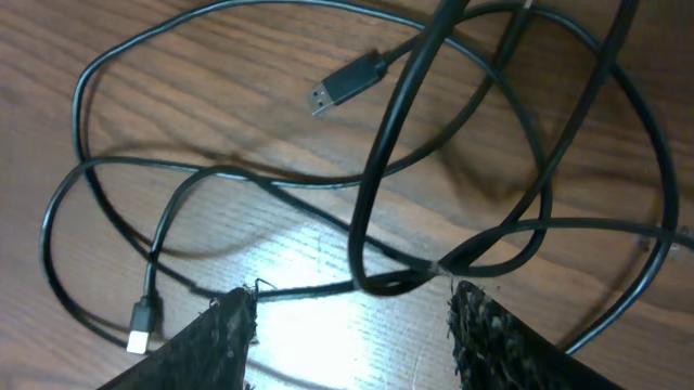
- Teleop here, how wide is the USB plug @ (362,72) so I can set the jaws? Report lengths in mm.
- 15 mm
- Based on this photo, what's the distance between the small plug @ (145,309) and the USB plug @ (362,72)? Report lengths in mm.
- 202 mm
- distance camera the small plug @ (145,309)
Report lengths in mm.
- 229 mm
- Check the length of the USB plug @ (362,72). Report lengths in mm.
- 45 mm
- What's the depth of the USB plug @ (362,72) in this frame? Report lengths in mm.
- 177 mm
